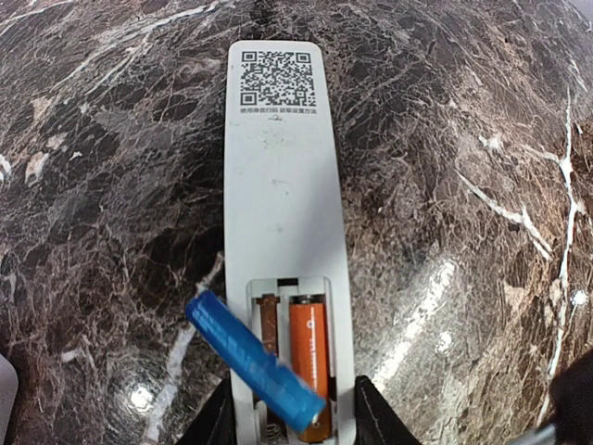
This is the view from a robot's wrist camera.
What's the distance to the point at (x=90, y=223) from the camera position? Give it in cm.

Depth: 10.6 cm.

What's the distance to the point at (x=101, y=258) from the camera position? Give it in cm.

Depth: 10.3 cm.

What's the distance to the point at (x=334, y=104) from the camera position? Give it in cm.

Depth: 13.3 cm.

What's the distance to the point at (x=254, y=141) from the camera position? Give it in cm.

Depth: 9.7 cm.

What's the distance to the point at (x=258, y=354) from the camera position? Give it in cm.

Depth: 7.2 cm.

